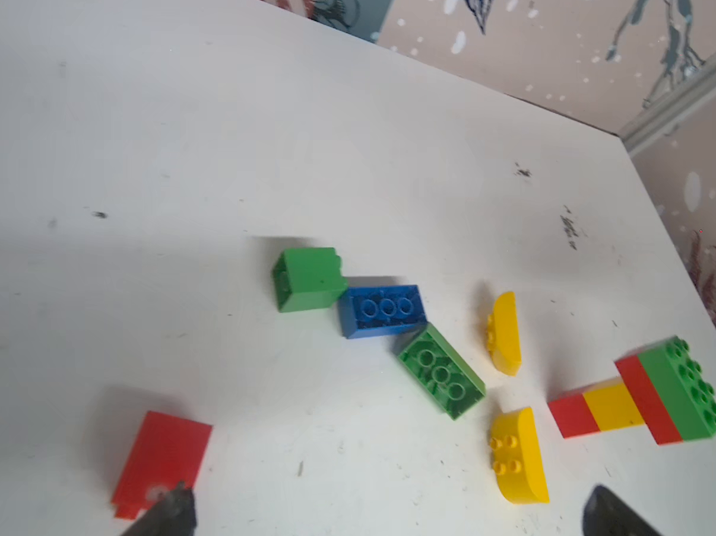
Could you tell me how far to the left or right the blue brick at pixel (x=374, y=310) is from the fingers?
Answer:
0.8 centimeters to the left
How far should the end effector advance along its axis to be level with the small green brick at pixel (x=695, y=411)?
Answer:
14.8 centimeters
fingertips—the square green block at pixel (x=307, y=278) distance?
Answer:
18.5 centimeters
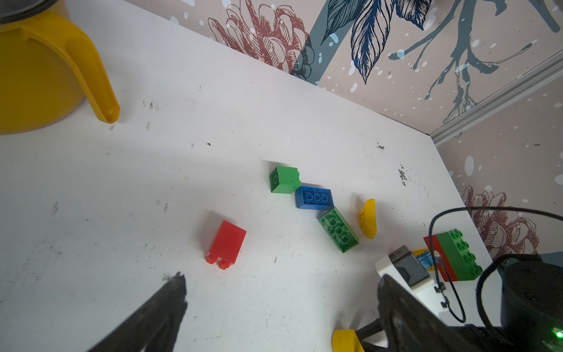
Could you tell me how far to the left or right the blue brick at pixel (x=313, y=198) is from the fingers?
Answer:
5.7 centimeters to the right
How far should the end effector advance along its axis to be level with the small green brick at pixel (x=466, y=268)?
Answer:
13.0 centimeters
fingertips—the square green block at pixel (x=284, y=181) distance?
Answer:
21.5 centimeters
